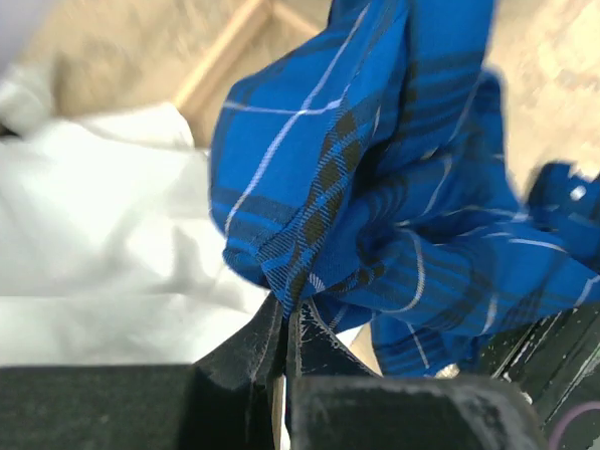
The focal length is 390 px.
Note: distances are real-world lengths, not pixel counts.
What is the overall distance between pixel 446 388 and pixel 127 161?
0.43 m

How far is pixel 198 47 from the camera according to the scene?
506 mm

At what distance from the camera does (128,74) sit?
51.9cm

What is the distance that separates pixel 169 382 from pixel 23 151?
0.51 meters

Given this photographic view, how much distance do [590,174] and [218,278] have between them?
428 mm

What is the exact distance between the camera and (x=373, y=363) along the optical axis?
440 millimetres

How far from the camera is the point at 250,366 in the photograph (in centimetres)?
7.7

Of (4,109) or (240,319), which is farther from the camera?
(4,109)

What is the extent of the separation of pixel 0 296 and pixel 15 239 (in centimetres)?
11.8

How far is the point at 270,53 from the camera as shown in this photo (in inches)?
19.25

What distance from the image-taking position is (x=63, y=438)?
0.098ft

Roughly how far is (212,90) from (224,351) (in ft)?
1.49

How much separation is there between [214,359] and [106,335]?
28.0 centimetres

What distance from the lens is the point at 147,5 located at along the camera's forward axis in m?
0.52

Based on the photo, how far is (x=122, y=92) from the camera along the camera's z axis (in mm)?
519

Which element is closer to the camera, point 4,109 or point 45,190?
point 45,190

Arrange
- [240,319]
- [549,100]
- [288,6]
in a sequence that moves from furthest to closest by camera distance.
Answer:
[288,6]
[549,100]
[240,319]

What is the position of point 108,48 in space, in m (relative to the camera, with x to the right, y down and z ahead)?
(-0.255, -0.235, 0.527)

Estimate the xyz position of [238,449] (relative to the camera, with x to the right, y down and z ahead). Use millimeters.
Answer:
(-9, 32, 56)

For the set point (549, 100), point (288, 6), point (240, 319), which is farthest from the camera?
point (288, 6)

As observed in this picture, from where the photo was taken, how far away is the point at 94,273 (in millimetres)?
387

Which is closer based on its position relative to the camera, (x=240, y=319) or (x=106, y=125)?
(x=240, y=319)

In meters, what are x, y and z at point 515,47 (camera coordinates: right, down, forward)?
(0.248, -0.204, 0.441)
